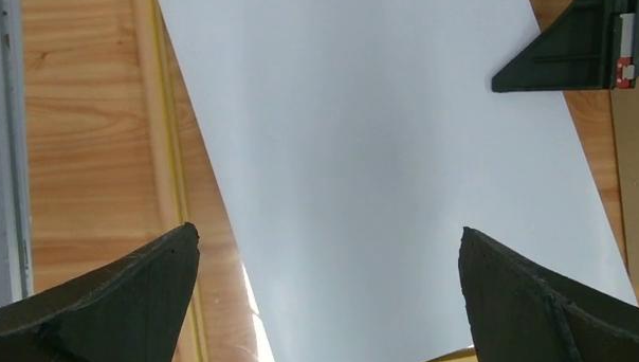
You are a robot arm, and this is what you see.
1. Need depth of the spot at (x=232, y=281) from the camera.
Looks like 16.0in.
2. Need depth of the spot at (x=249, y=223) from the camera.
Looks like 16.1in.
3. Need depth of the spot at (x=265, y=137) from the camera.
Looks like 16.3in.
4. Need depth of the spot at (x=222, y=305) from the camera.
Looks like 15.9in.
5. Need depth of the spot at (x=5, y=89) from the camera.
Looks like 16.8in.
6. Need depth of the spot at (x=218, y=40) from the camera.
Looks like 16.5in.
